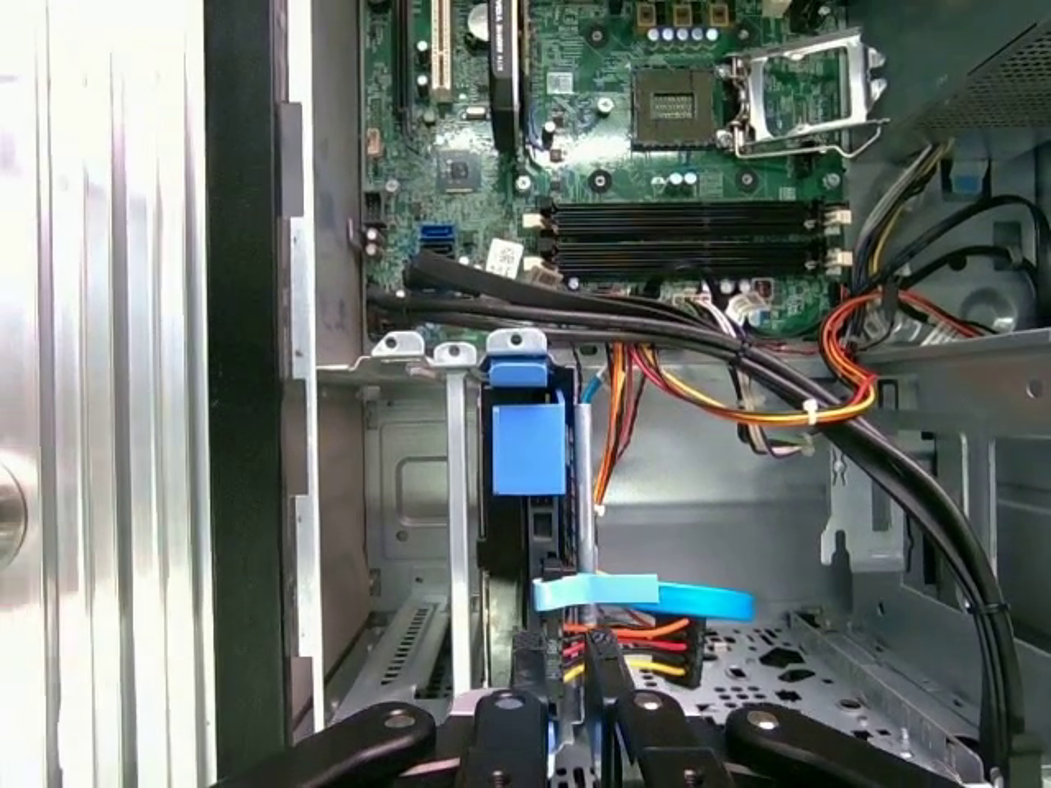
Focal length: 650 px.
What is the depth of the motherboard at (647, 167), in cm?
33.0
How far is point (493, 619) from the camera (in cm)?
19.1
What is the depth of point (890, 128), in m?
0.30
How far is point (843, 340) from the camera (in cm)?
31.3
